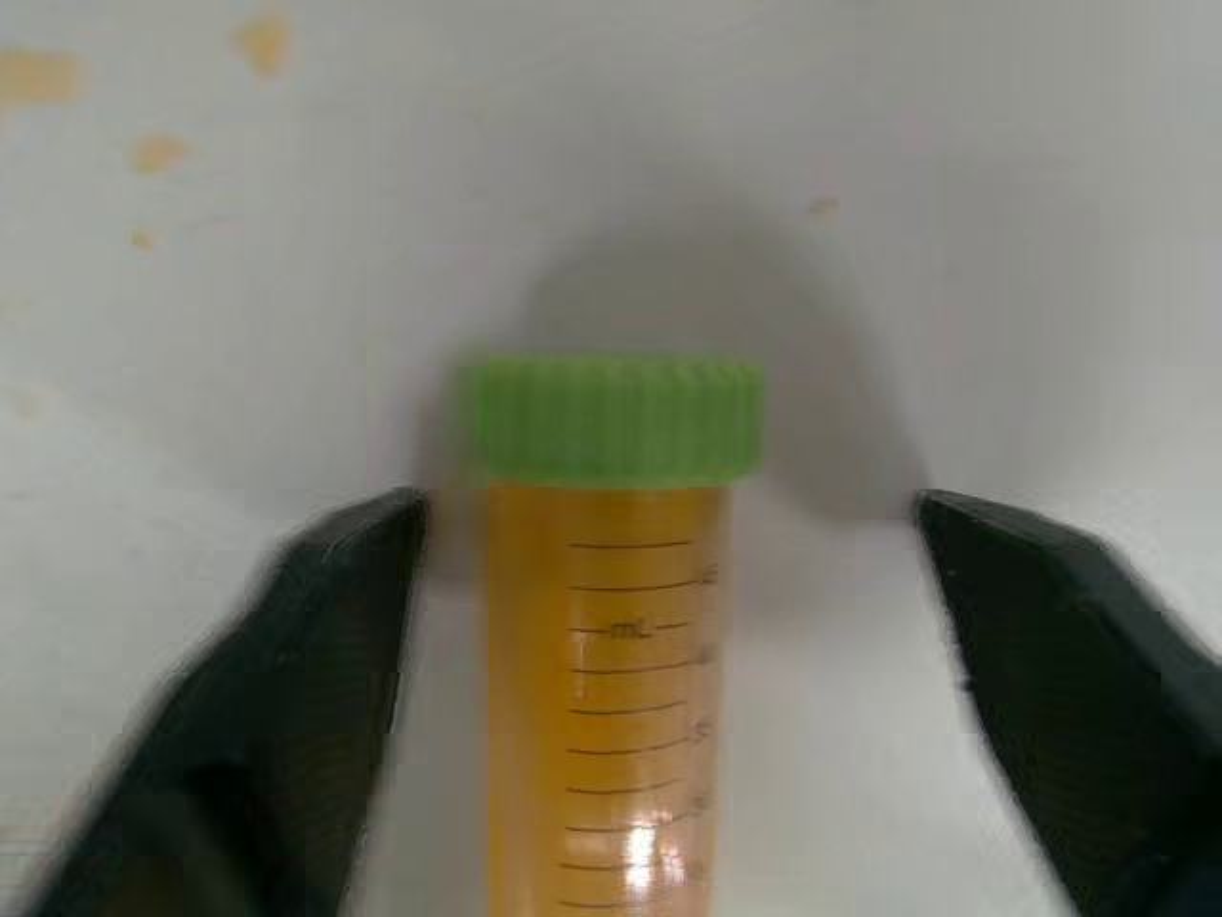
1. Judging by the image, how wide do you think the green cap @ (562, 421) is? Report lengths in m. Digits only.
0.014
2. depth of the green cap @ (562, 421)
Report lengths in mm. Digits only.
82
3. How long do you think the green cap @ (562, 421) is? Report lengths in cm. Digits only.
3.3
